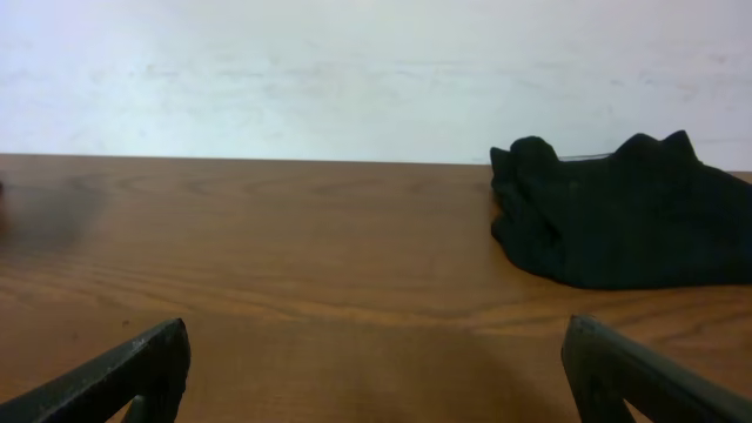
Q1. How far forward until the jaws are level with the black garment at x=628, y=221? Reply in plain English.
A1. Along the gripper's pointing direction, the black garment at x=628, y=221 lies ahead of the fingertips by 0.279 m.

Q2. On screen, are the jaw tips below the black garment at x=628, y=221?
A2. Yes.

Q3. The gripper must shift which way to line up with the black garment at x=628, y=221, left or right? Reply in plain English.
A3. Compared with the jaws, the black garment at x=628, y=221 is off to the right.

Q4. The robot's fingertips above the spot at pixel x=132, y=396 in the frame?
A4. Yes.

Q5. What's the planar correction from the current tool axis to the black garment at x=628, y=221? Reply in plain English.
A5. Aligning the claw with the black garment at x=628, y=221 in the gripper frame takes 0.261 m right and 0.101 m down.

